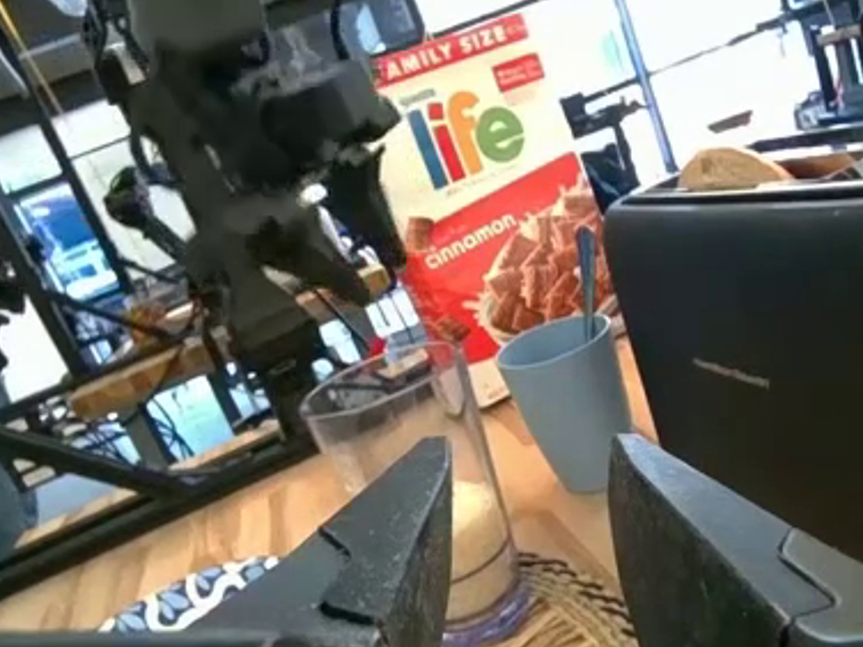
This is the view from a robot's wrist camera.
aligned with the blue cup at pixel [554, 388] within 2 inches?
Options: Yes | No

No

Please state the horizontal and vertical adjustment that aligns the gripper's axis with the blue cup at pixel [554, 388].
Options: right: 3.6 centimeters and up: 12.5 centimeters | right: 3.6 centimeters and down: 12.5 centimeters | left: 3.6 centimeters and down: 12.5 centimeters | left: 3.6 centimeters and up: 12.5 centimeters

right: 3.6 centimeters and down: 12.5 centimeters

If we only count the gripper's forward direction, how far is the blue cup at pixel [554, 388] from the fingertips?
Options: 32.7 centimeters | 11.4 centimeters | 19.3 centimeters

32.7 centimeters

